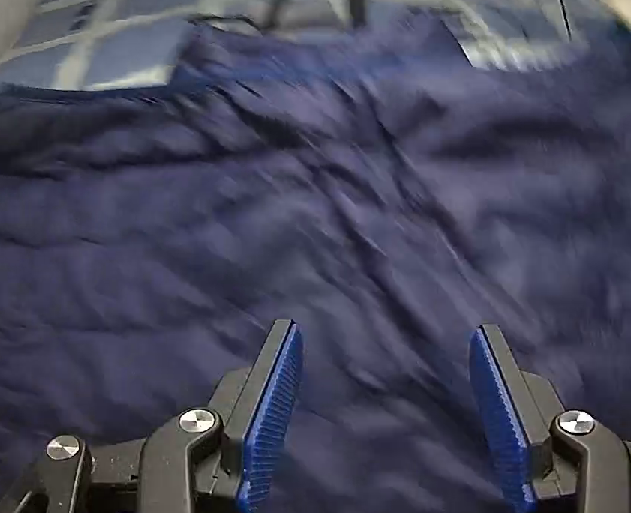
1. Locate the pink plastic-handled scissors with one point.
The camera can't see the pink plastic-handled scissors from here.
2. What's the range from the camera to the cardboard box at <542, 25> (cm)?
There isn't a cardboard box in this view.
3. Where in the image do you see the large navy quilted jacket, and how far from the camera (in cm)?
<306, 223>, 25 centimeters
